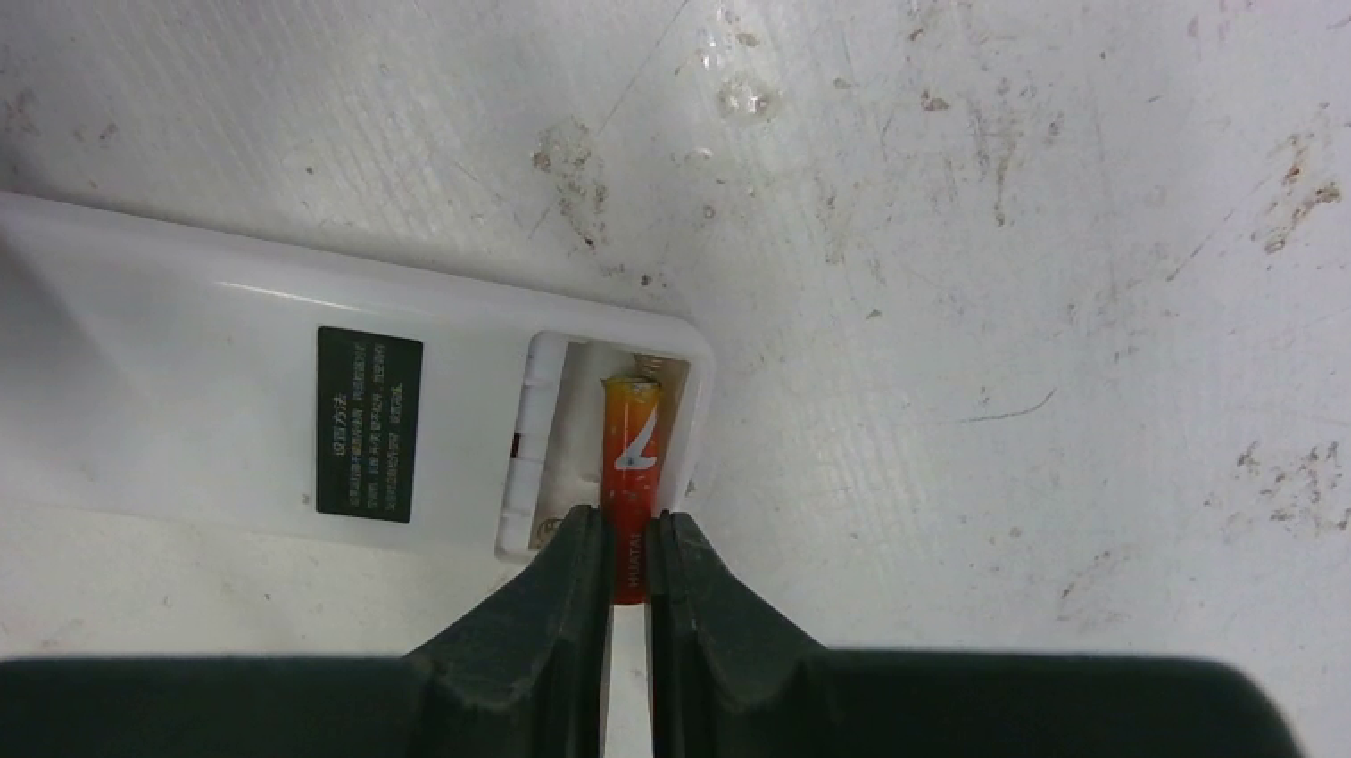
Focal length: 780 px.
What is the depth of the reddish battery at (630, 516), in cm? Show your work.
Actual span ≈ 4.3 cm
Endpoints: (629, 603), (633, 377)
Span in the image = √((633 - 629)² + (603 - 377)²) = 226 px
Depth = focal length · actual span / span in the image = 780 · 4.3 / 226 = 14.8 cm
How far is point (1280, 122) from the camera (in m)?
0.136
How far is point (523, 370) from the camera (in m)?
0.133
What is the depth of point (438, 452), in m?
0.139
